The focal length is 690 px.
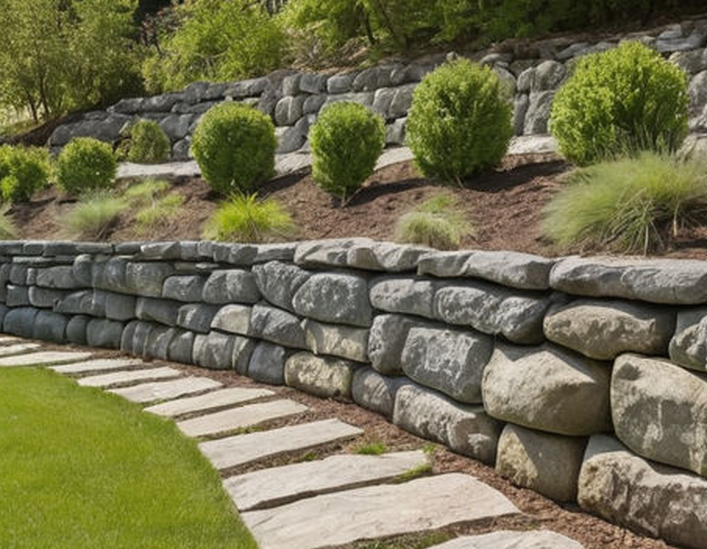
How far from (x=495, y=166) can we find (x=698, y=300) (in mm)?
3236

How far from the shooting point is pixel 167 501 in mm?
2714

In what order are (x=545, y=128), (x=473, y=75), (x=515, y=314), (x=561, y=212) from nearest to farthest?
(x=515, y=314) → (x=561, y=212) → (x=473, y=75) → (x=545, y=128)

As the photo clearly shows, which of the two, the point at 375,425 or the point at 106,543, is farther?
the point at 375,425

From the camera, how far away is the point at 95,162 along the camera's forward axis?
8427mm

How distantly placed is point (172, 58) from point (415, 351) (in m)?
11.3

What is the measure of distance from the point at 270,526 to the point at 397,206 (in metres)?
3.10

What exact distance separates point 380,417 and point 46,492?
1.63 meters

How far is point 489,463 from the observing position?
9.85ft

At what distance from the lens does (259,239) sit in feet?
17.0

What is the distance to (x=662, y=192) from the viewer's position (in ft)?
10.9

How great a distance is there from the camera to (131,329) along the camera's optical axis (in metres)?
5.74

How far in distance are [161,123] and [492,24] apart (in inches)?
220

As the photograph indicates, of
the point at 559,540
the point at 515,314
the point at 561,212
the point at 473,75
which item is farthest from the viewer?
the point at 473,75

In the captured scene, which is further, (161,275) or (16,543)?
(161,275)

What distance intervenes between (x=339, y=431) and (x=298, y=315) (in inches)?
41.5

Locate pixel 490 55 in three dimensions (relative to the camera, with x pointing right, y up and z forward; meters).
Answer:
(1.53, 2.41, 7.54)

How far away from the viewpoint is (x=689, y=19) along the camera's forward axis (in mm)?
6917

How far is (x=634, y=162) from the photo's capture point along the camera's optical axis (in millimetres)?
3552

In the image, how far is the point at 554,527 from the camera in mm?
2447

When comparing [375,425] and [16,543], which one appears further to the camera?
[375,425]

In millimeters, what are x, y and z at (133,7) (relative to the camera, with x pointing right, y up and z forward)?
(-4234, 5198, 13852)

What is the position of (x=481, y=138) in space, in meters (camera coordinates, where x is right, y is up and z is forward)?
(0.96, 1.01, 5.09)
